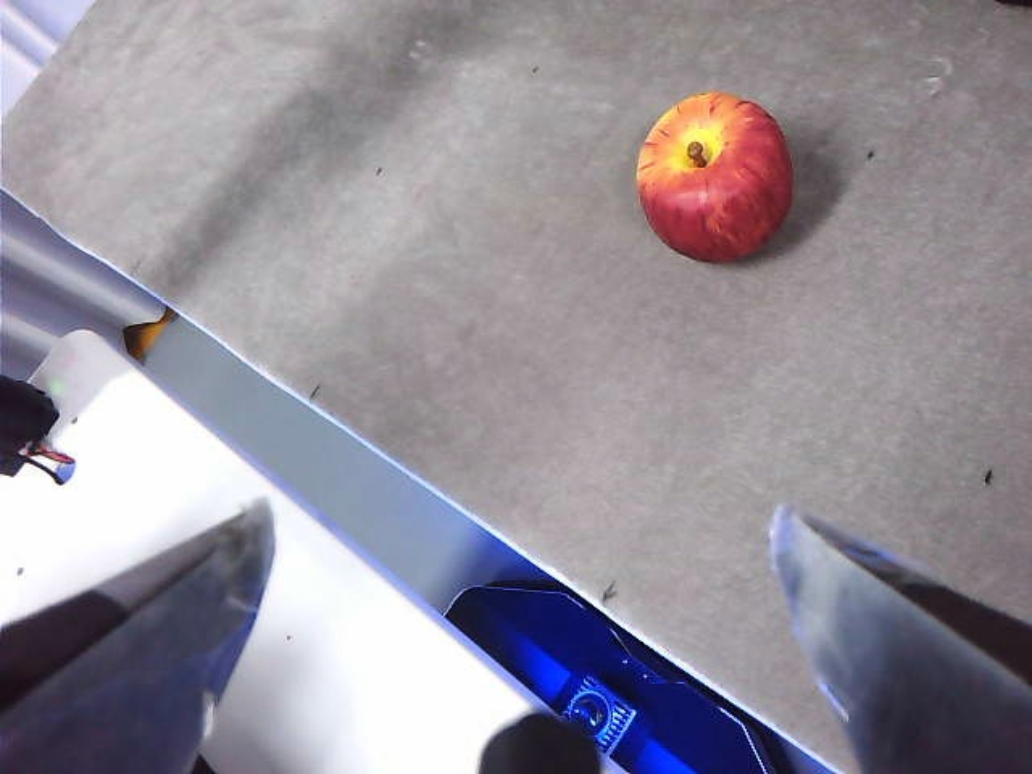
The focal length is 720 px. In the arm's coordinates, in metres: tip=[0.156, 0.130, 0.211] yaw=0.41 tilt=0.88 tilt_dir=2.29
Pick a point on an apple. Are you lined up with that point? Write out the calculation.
Apple: at (715, 165)
Spot straight below the gripper: (692, 650)
Error right in the image ~ 0.037 m
Error up in the image ~ 0.195 m
Image right, in the arm's axes = (cos(yaw), sin(yaw)) = (cos(0.41), sin(0.41)) = (0.917, 0.399)
Image up, in the arm's axes = (-sin(yaw), cos(yaw)) = (-0.399, 0.917)
Move = error right * image right + error up * image up = 0.037 * (0.917, 0.399) + 0.195 * (-0.399, 0.917) = (-0.044, 0.194) m
Goal = tip + move = (0.156, 0.130) + (-0.044, 0.194) = (0.112, 0.324) m
Length of the move = sqrt((-0.044)**2 + 0.194**2) = 0.199 m
Lined up (within 0.02 m)? 0.199 >= 0.02, so no
